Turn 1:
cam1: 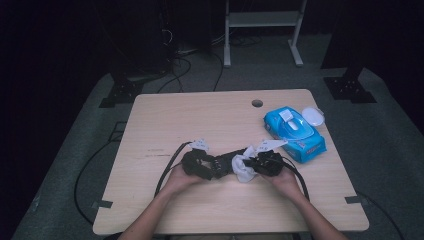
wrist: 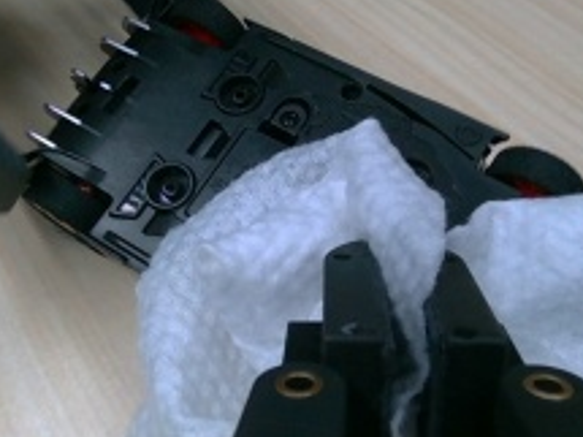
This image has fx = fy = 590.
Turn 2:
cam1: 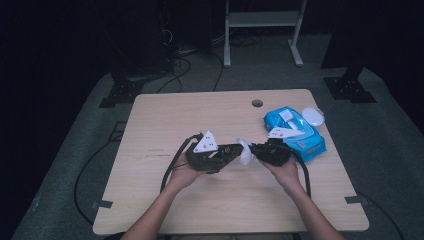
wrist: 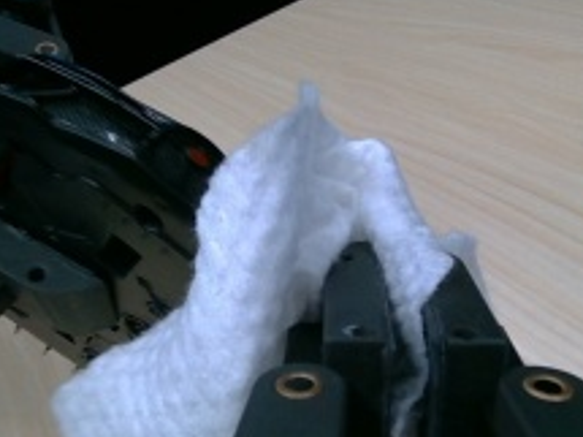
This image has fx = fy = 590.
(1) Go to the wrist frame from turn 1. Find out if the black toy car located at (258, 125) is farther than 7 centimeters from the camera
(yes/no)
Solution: yes
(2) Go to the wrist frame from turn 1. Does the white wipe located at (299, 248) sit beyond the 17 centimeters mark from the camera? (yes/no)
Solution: no
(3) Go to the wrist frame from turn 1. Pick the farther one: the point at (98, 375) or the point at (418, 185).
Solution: the point at (98, 375)
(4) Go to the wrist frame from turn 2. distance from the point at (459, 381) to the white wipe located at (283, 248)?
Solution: roughly 3.3 centimeters
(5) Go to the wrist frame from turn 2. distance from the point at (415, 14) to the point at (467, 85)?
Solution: roughly 14.0 centimeters
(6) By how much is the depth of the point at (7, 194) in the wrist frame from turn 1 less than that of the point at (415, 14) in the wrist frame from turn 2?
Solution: 36.2 centimeters
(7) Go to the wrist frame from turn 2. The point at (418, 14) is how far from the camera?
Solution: roughly 48.9 centimeters
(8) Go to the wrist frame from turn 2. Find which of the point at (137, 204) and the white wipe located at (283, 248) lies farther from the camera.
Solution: the point at (137, 204)
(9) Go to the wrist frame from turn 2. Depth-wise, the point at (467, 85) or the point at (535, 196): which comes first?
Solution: the point at (535, 196)
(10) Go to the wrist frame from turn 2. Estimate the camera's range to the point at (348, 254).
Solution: roughly 9.7 centimeters
